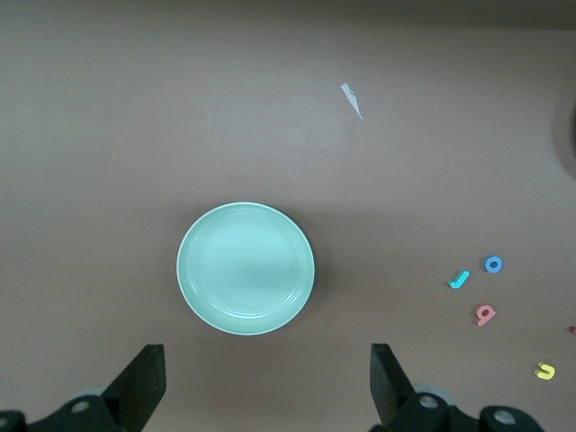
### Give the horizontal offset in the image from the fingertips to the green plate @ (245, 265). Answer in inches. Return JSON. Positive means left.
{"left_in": 2.3}

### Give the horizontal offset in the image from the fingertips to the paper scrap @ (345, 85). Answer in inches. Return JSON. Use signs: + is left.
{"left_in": -3.4}

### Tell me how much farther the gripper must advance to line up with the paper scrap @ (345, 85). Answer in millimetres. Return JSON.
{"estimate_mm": 339}

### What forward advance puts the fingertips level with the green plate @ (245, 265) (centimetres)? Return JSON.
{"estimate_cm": 35.3}

